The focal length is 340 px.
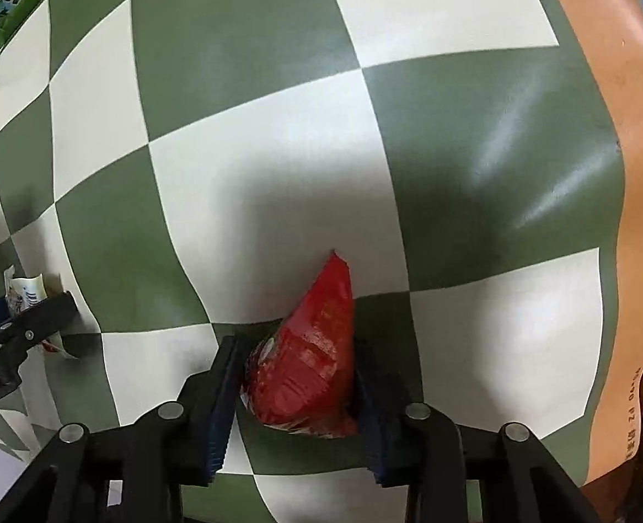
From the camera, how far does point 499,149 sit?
0.092 meters

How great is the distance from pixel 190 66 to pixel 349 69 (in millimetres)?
59

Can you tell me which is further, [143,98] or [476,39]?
[143,98]

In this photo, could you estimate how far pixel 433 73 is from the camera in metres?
0.091

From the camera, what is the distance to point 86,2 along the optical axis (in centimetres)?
11.2

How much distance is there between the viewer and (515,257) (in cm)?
10.1

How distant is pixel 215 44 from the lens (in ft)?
0.334

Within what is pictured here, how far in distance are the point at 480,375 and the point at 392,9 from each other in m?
0.131

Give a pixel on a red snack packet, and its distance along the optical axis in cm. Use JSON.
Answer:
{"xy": [308, 353], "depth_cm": 9.6}

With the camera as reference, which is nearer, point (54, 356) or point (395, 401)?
point (395, 401)

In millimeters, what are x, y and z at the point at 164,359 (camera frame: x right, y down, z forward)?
(-72, 46, 141)

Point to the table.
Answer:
[626,116]

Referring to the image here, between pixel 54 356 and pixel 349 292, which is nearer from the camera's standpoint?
pixel 349 292

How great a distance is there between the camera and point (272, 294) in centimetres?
12.0

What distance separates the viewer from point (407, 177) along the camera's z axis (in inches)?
4.01

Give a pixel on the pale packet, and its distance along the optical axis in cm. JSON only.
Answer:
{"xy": [24, 295], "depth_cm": 14.3}

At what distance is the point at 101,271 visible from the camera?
0.458 feet

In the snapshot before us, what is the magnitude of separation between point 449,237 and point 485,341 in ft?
0.130

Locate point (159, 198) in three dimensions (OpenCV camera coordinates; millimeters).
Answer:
(-62, -24, 119)

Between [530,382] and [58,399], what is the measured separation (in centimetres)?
27.7
